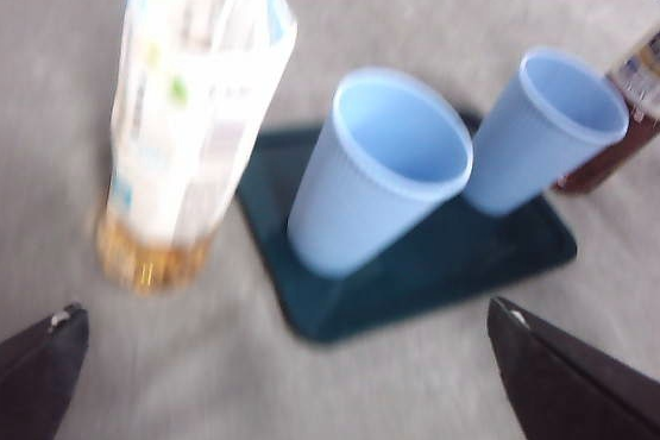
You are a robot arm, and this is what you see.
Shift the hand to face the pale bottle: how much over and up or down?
left by 3.5 centimetres / up by 3.0 centimetres
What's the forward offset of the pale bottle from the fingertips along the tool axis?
approx. 9.4 centimetres
